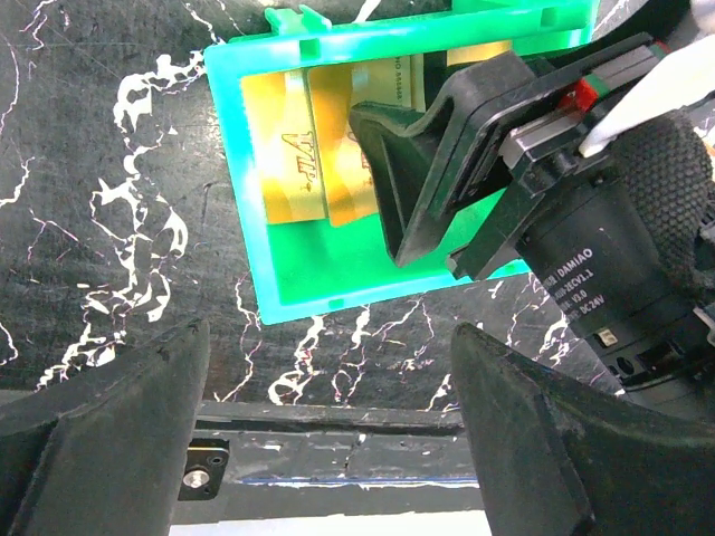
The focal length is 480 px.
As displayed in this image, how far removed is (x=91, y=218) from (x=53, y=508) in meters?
0.220

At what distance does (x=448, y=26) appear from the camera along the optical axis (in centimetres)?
16.8

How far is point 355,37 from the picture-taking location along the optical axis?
0.532 feet

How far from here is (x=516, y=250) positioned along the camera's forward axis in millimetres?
168

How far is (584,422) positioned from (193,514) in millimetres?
438

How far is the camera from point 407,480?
1.569ft

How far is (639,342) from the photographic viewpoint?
0.466 feet

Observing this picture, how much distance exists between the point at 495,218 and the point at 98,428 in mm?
125

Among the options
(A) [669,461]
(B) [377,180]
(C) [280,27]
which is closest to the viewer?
(A) [669,461]

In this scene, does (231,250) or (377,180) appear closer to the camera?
(377,180)

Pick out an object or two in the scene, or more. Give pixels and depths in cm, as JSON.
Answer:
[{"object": "green bin", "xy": [240, 179], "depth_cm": 17.9}]

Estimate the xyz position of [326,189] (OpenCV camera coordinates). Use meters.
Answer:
(-0.017, -0.042, 0.257)

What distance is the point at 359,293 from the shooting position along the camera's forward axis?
225 mm

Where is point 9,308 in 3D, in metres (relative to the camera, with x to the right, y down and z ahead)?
(-0.203, 0.024, 0.269)

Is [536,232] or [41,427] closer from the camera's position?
[41,427]

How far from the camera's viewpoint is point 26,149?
0.226 metres

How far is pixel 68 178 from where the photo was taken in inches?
9.40

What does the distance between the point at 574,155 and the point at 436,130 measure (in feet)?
0.136
